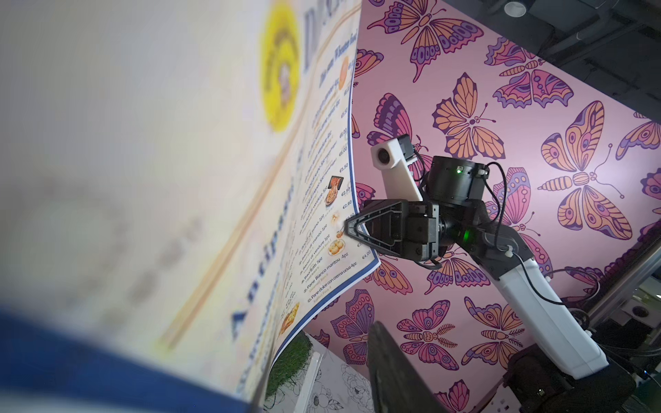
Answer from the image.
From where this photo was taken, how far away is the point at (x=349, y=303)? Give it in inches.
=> That's 28.8 in.
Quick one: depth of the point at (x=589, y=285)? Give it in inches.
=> It's 23.7 in away.
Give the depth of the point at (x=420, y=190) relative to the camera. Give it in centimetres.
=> 34.8 cm or so.
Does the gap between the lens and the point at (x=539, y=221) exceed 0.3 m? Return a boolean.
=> True
